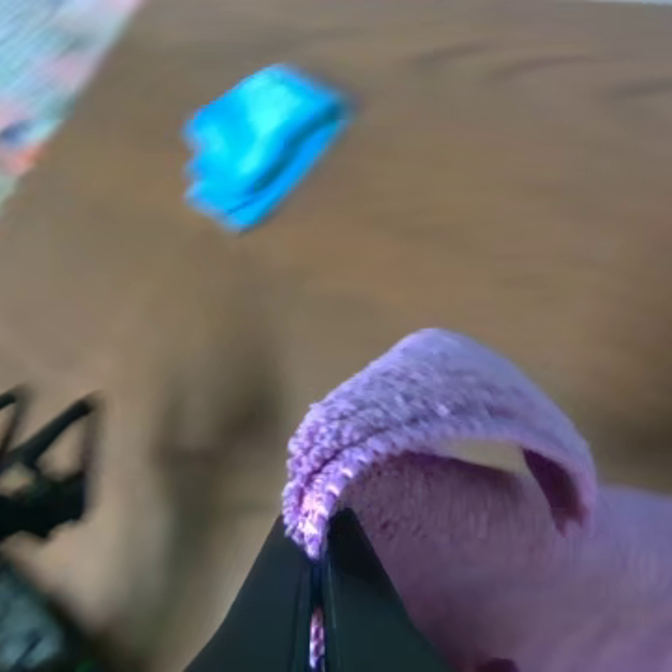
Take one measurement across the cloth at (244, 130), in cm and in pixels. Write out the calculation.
Physical size ≈ 12.3 cm
Edge pixels: (213, 102), (300, 179)
Size in pixels = √((300 − 213)² + (179 − 102)²) = 116 px
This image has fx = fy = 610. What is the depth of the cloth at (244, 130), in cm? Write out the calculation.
Depth = focal length × physical size ÷ size in pixels = 610 × 12.3 ÷ 116 = 64.7 cm
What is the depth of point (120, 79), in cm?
84.1
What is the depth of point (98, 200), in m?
0.765
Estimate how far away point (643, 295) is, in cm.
43.5
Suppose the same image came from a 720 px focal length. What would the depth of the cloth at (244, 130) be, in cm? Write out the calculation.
Depth = focal length × physical size ÷ size in pixels = 720 × 12.3 ÷ 116 = 76.3 cm
